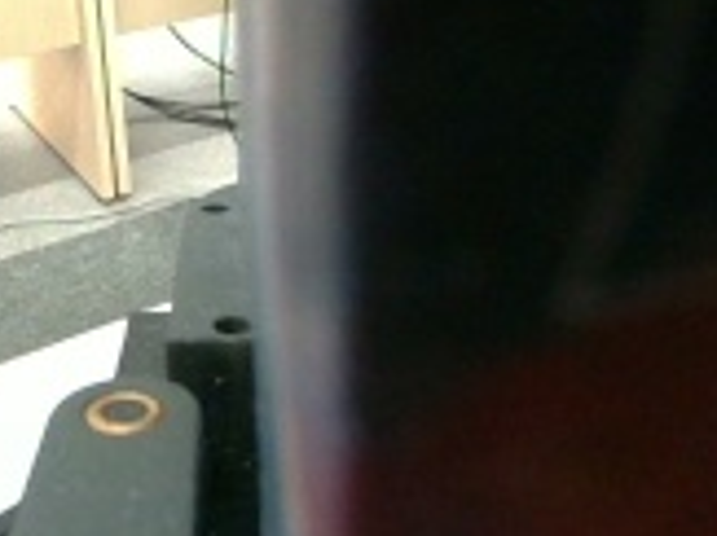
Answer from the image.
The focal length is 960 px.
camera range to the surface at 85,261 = 164.1 centimeters.
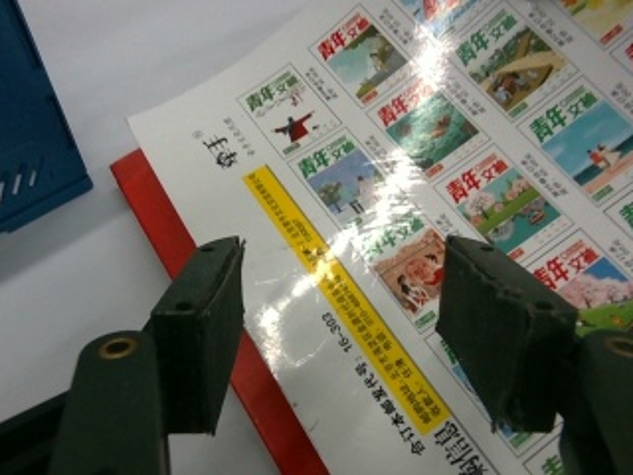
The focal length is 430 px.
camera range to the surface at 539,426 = 7.4 centimeters.
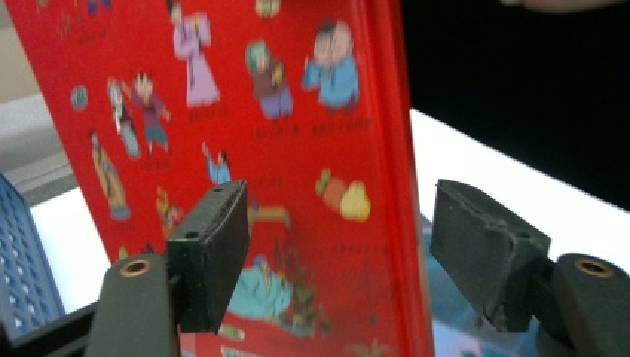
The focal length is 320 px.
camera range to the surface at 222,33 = 11.4 centimeters.
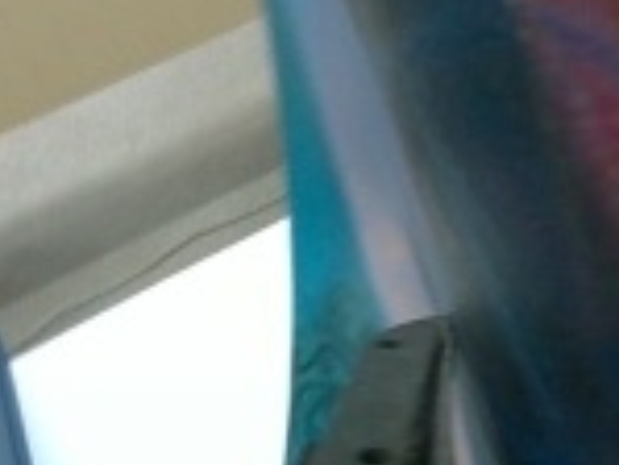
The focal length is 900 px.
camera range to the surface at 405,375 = 8.8 centimeters.
